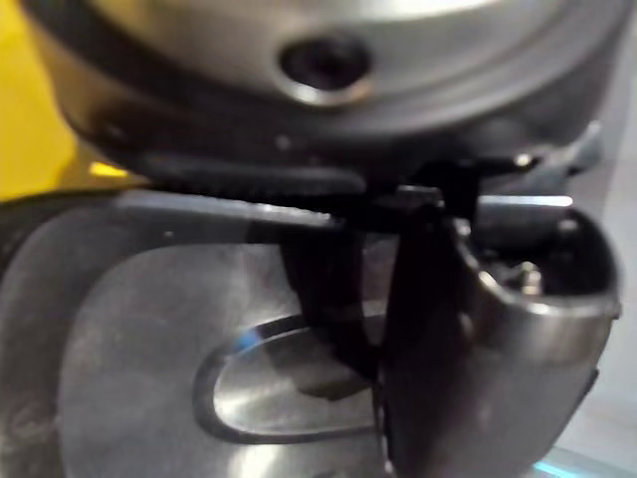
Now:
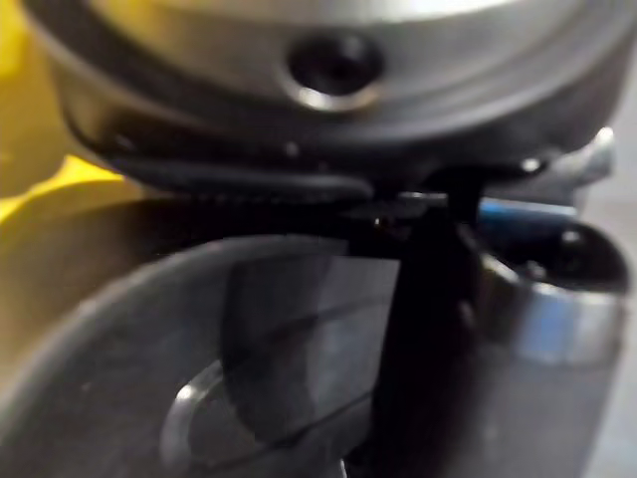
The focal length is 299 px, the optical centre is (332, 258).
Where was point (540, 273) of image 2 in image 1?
on the gripper
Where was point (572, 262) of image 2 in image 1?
on the gripper
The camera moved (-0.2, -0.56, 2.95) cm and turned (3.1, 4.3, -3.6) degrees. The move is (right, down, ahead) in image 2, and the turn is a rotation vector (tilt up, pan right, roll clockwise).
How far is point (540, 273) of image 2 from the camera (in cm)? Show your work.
Match in image 1: it moves with the camera, so can't triangulate
Estimated depth ≈ 4.3 cm
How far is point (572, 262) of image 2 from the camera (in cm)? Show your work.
Match in image 1: it moves with the camera, so can't triangulate
Estimated depth ≈ 4.5 cm
